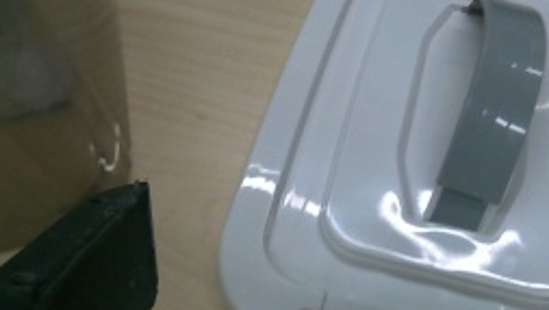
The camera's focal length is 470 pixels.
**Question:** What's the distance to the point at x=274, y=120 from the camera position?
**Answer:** Depth: 21 cm.

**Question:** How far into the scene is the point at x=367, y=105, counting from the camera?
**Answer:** 22 cm.

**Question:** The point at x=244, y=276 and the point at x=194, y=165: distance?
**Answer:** That's roughly 6 cm.

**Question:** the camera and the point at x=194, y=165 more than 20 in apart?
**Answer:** No.

